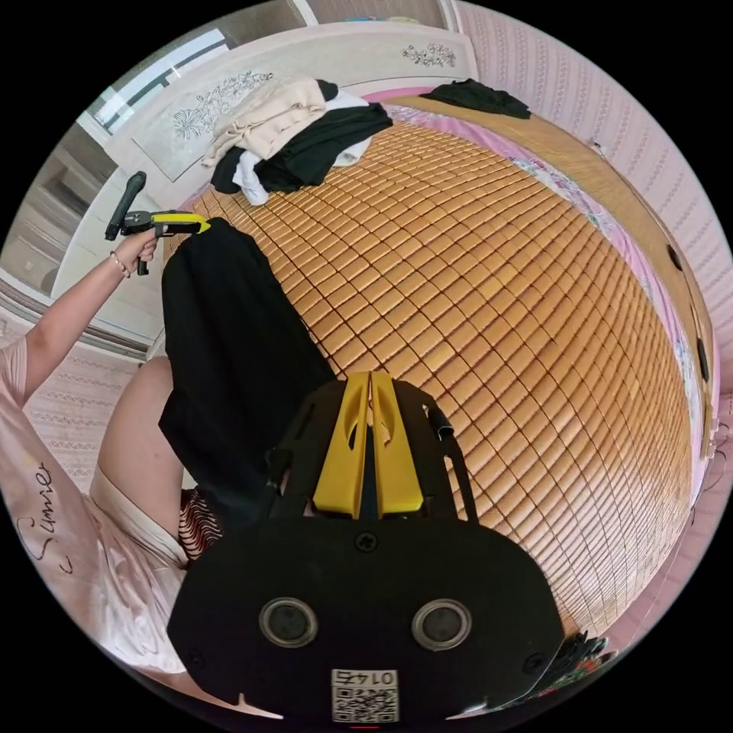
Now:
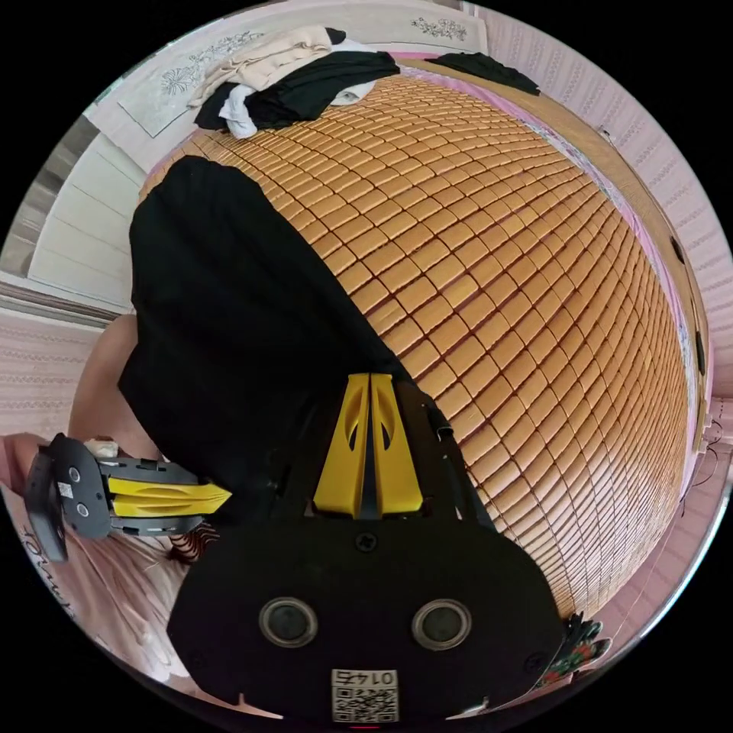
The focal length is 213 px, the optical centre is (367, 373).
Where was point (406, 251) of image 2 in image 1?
[394, 325]
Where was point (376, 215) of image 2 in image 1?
[371, 293]
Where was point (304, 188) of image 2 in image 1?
[312, 265]
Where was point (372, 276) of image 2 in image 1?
[367, 349]
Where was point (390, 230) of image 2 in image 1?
[381, 306]
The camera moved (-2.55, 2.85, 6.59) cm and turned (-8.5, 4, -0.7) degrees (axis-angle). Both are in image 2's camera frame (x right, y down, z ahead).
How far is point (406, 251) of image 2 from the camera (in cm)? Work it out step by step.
Same point in image 1: (394, 325)
Lens distortion: too large to triangulate
Depth ≈ 21.7 cm
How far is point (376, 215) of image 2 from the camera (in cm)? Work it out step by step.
Same point in image 1: (371, 293)
Lens distortion: too large to triangulate
Depth ≈ 22.1 cm
